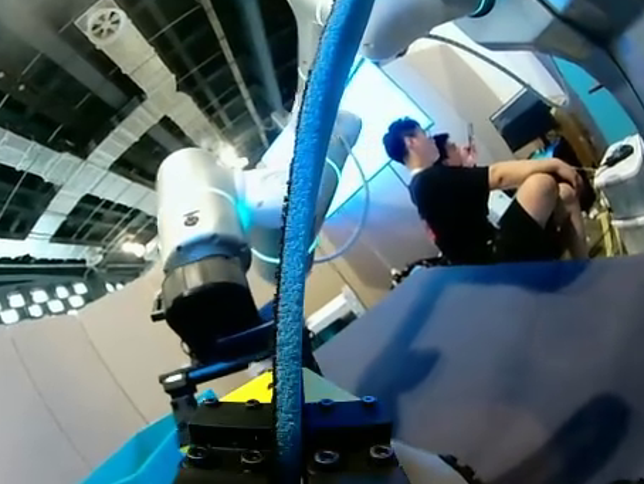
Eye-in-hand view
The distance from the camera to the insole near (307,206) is 0.07 metres.
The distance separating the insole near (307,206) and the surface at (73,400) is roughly 2.28 metres.
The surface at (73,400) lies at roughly 1.26 metres from the camera.
